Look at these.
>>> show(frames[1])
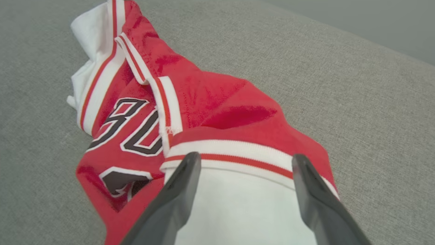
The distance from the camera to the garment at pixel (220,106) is 15cm.
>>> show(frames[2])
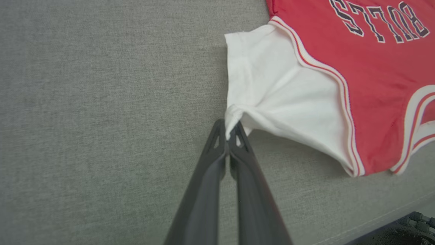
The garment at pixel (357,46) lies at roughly 19cm from the camera.
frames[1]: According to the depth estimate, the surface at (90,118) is 21cm from the camera.
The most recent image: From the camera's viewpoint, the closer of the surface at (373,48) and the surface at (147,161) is the surface at (147,161).
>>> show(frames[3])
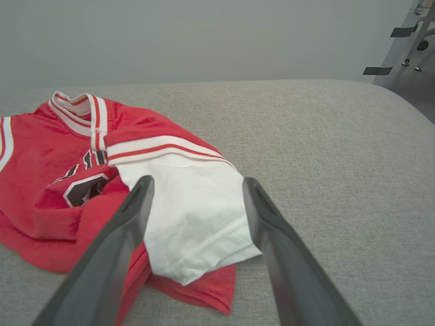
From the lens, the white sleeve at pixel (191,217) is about 14cm away.
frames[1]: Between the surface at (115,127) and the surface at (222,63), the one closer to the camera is the surface at (115,127).
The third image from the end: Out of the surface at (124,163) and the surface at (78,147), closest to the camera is the surface at (124,163).
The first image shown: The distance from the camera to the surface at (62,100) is 25cm.
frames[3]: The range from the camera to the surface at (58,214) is 15cm.
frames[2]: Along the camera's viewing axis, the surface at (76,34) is 15cm out.
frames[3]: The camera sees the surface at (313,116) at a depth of 32cm.
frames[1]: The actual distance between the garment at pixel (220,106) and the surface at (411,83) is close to 25cm.
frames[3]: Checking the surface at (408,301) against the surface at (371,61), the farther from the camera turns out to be the surface at (371,61).
